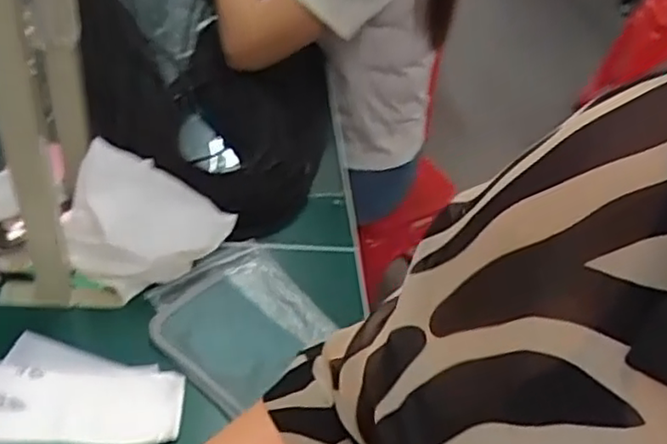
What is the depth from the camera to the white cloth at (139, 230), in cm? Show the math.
Opposite edges: (82, 160), (218, 247)
Physical size parallel to the image plane ≈ 16.9 cm
Size in pixels = √((218 − 82)² + (247 − 160)²) = 161 px
Focal length ≈ 660 px
Distance from the camera = focal length × physical size / size in pixels = 660 × 16.9 / 161 = 69.3 cm
